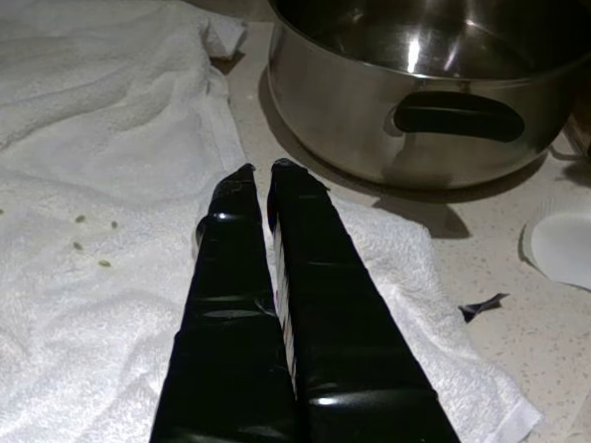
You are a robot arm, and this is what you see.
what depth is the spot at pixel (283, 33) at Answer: About 468 mm.
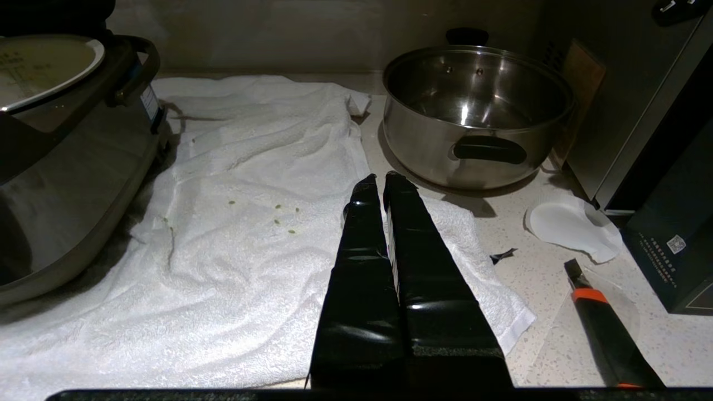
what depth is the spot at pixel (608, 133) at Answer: About 427 mm.
